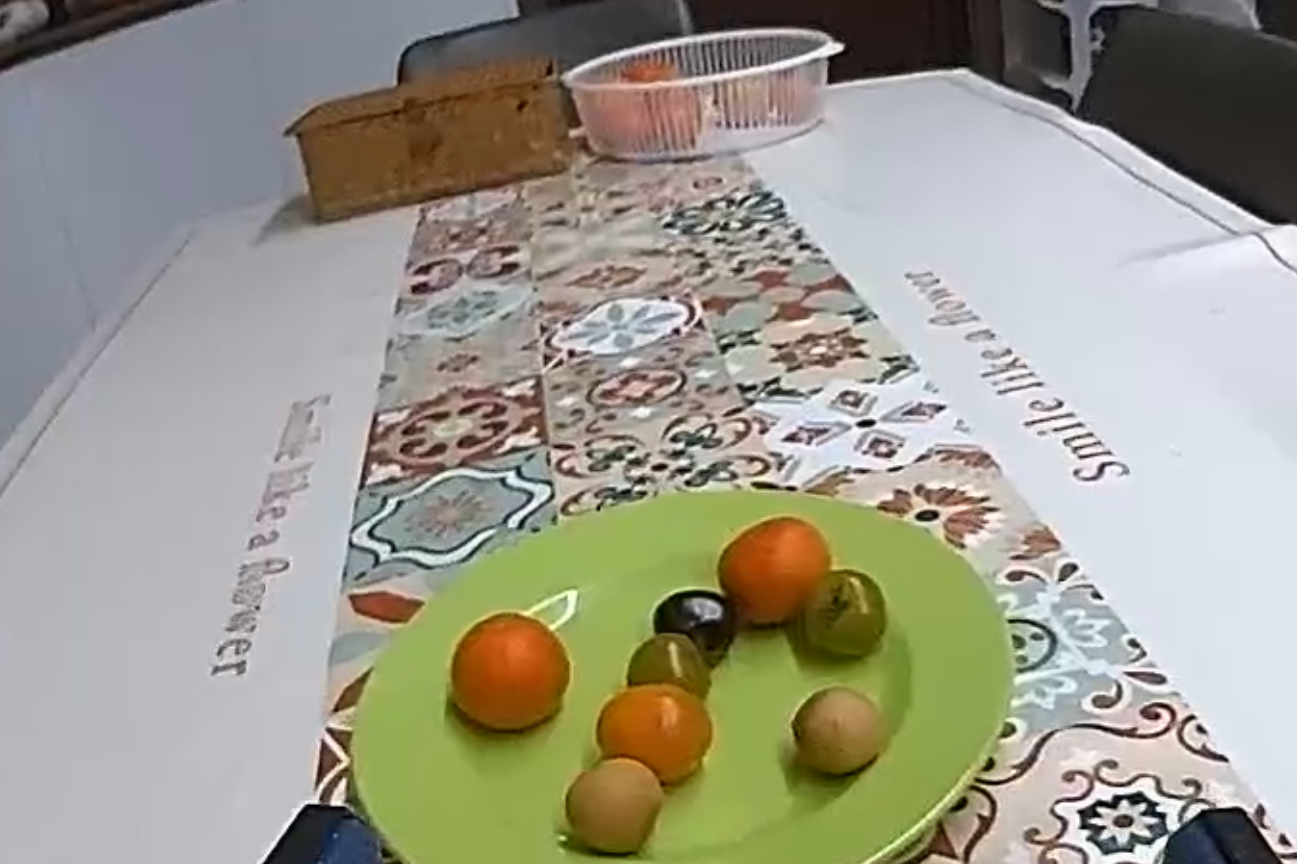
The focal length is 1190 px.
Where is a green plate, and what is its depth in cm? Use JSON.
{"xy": [759, 836], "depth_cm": 32.9}
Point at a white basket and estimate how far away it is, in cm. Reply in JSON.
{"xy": [737, 89], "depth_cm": 98.8}
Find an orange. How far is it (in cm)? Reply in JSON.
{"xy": [512, 672], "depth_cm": 37.6}
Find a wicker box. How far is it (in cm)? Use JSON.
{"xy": [480, 124], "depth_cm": 102.0}
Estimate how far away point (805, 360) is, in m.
0.63
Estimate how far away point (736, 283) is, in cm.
73.8
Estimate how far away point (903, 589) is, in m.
0.41
